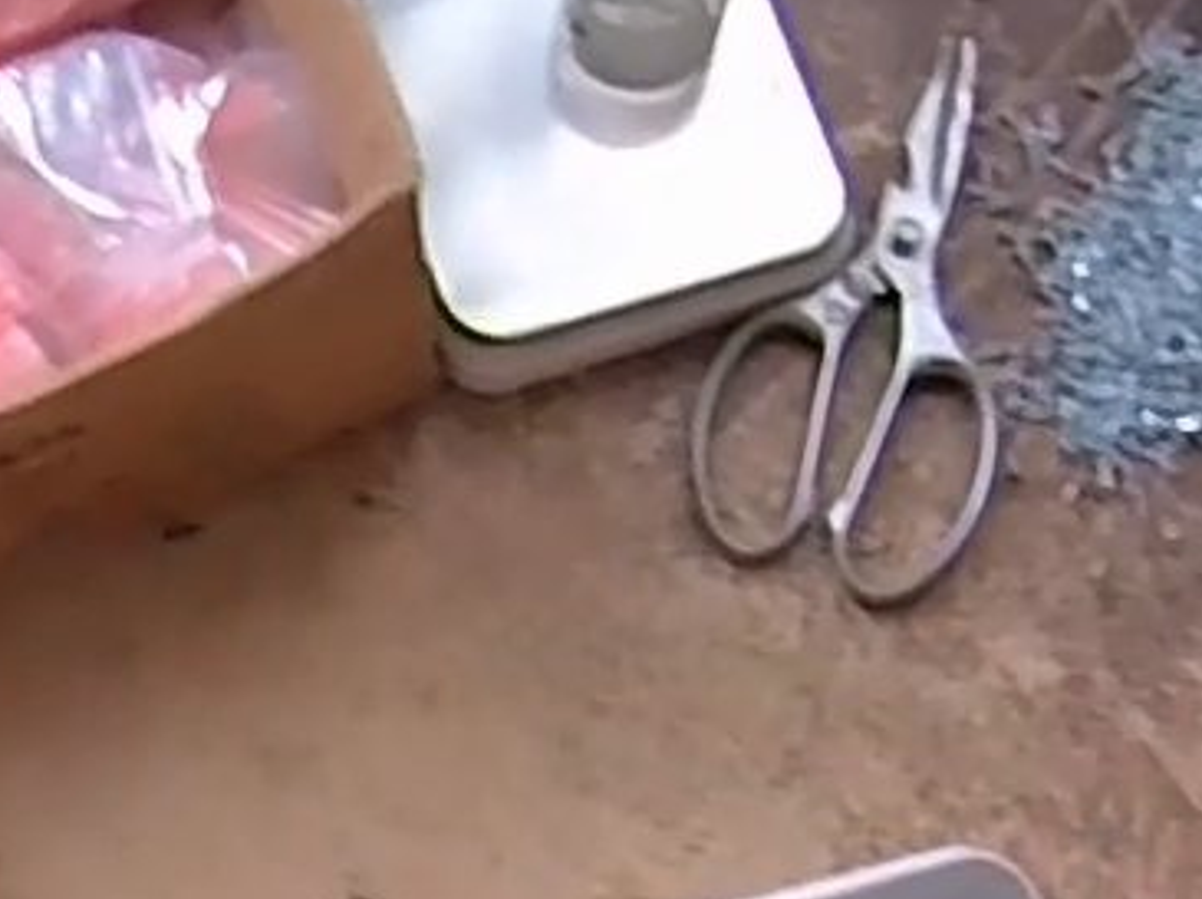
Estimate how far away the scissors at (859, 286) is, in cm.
62.2
